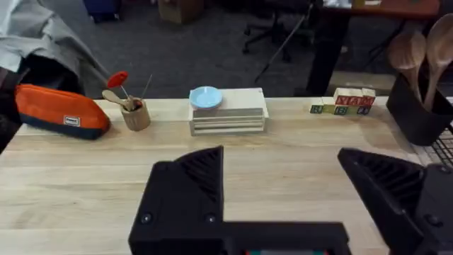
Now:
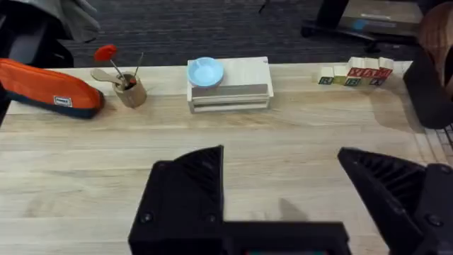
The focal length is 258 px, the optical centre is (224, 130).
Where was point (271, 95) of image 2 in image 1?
[266, 116]
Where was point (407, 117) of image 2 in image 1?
[396, 141]
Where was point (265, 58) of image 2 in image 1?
[260, 89]
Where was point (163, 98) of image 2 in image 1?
[166, 124]
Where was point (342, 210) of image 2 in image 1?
[344, 223]
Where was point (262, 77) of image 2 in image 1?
[258, 103]
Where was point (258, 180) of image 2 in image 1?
[257, 194]
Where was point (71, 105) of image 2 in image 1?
[79, 124]
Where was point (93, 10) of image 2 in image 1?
[106, 72]
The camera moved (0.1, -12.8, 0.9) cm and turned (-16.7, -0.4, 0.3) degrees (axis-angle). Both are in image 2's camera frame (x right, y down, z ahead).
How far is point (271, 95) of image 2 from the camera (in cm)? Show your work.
In image 1: (266, 116)
Lens distortion: small
Corrected for the turn = (266, 116) rotated by (16.7, 0.4, -0.3) degrees = (270, 37)
Parallax in y = 37 - 95 = -58 px
Pixels from centre = 37 - 130 = -93 px
Depth = (focal length · move down - pixels from centre · move ahead) / parallax = (258 · (-12.8) - (-93) · 0.9) / (-58) = (-3302.4 - (-83.7)) / (-58) = -3218.7 / (-58) = 55.5 cm
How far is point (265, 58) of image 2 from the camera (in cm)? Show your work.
In image 1: (260, 89)
Lens distortion: small
Corrected for the turn = (260, 89) rotated by (16.7, 0.4, -0.3) degrees = (265, 5)
Parallax in y = 5 - 58 = -53 px
Pixels from centre = 5 - 130 = -125 px
Depth = (focal length · move down - pixels from centre · move ahead) / parallax = (258 · (-12.8) - (-125) · 0.9) / (-53) = (-3302.4 - (-112.5)) / (-53) = -3189.9 / (-53) = 60.2 cm
